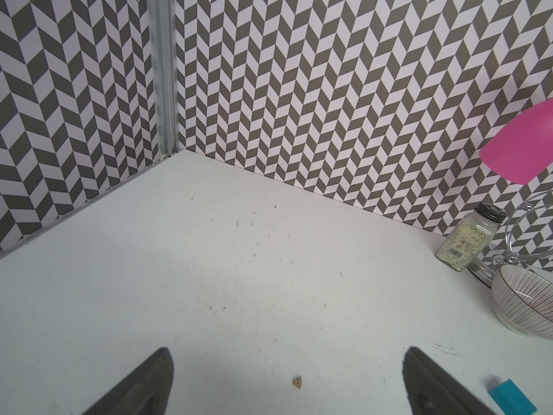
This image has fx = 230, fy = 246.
### From the camera's viewpoint, is point 266,125 closer in than point 283,16?
A) No
B) Yes
A)

### What is the distance between the camera and point 139,95?
A) 84 cm
B) 26 cm
C) 14 cm
D) 47 cm
D)

### Relative to point 320,349, how far back does point 290,28 sit?
A) 10 cm
B) 19 cm
C) 36 cm
D) 5 cm
B)

